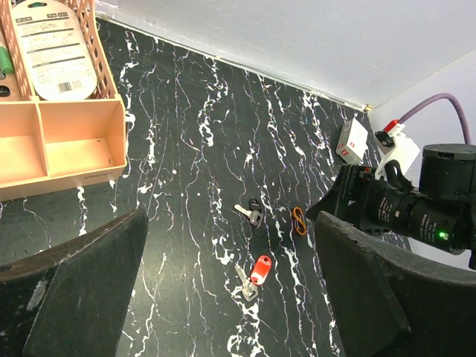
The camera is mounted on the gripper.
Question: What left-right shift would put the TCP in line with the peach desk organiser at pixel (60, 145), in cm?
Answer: 21.0 cm to the left

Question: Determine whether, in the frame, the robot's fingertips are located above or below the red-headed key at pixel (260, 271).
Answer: Above

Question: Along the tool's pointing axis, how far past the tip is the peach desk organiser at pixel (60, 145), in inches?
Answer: ~7.0 in

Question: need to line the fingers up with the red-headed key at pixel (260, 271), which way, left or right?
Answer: Right

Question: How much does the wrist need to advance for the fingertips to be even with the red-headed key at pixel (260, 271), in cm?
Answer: ~9.7 cm

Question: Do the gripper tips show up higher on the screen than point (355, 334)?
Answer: Yes

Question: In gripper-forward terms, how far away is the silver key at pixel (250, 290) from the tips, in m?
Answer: ~0.069 m

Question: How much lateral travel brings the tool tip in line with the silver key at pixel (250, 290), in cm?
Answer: 2.7 cm to the right

